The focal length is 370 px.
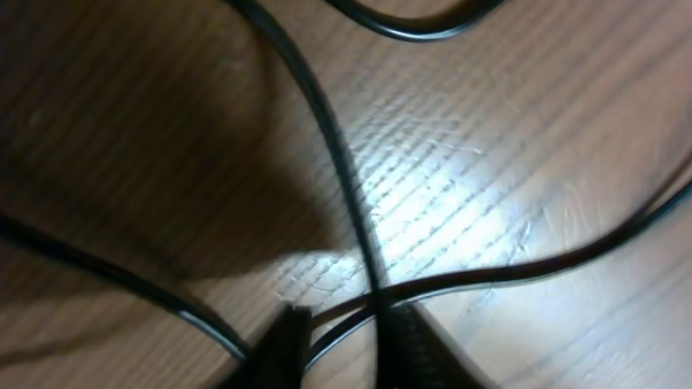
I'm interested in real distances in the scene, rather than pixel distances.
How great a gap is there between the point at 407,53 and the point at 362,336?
93 mm

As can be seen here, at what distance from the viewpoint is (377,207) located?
112 millimetres

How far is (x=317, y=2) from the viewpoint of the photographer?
0.089 m

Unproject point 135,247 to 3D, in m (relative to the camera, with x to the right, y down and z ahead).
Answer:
(-0.056, 0.014, 0.100)

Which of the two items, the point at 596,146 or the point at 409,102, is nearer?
the point at 409,102

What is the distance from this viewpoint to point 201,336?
0.115m

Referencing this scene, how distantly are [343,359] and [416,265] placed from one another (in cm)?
4.3

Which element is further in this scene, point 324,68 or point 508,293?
point 508,293

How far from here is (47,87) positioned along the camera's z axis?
0.271 ft

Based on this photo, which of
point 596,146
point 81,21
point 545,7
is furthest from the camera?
point 596,146

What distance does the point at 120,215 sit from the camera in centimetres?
9.6

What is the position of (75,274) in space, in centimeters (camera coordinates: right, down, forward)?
(-7.2, 2.1, 9.9)

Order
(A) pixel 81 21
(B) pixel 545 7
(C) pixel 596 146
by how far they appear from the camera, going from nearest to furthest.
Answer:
(A) pixel 81 21
(B) pixel 545 7
(C) pixel 596 146

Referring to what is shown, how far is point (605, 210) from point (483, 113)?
0.220ft

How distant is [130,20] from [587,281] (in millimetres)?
173

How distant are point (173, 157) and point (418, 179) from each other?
6.8cm

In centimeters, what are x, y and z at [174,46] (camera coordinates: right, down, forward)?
(-3.9, -3.4, 8.5)

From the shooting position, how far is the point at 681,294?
163 millimetres

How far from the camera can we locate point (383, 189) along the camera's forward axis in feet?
0.363

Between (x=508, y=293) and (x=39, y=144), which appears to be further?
(x=508, y=293)

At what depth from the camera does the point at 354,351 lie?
131mm

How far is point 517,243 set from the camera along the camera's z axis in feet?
0.427

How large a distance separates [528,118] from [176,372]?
0.442 feet
